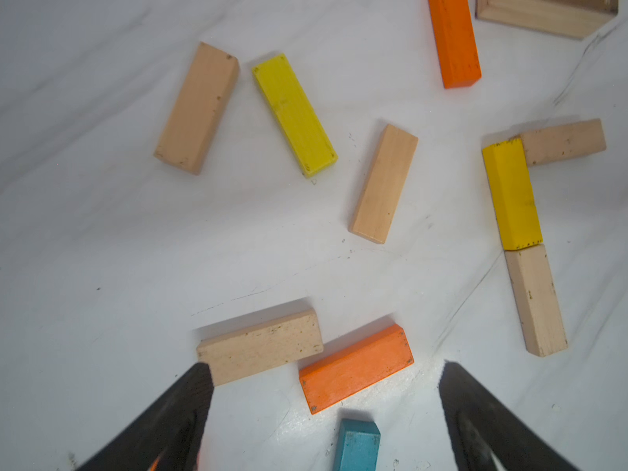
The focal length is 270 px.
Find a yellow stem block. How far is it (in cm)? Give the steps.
Pixel: (276, 79)
Edge pixels: (267, 60), (322, 169)
Size in pixels = √((322 - 267)² + (169 - 60)²) = 122 px
True size ≈ 8.9 cm
Depth = focal length · true size / size in pixels = 270 · 8.9 / 122 = 19.7 cm
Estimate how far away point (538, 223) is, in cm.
23.3
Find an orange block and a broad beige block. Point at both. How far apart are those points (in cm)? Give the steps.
Orange block: pixel (373, 358), depth ≈ 20.6 cm
Broad beige block: pixel (255, 349), depth ≈ 19.4 cm
Difference in the image plane ≈ 8.9 cm
Depth difference = 20.6 - 19.4 = 1.2 cm
Distance = √(difference in the image plane² + depth difference²) = √(8.9² + 1.2²) = 9.0 cm
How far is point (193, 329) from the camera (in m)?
0.201
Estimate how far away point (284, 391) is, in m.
0.209
